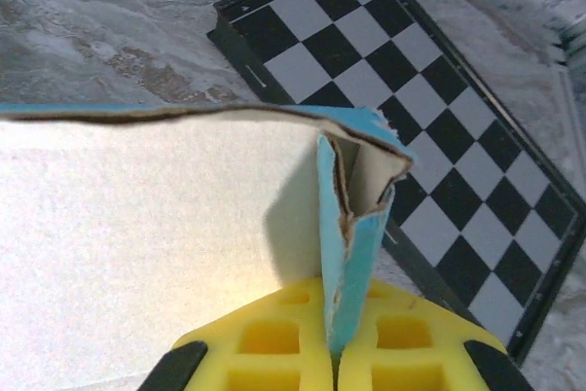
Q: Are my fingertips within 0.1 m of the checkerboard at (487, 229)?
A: No
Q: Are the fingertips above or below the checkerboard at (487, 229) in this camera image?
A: Below
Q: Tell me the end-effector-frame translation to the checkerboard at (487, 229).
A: Right 0.130 m, down 0.132 m and forward 0.199 m
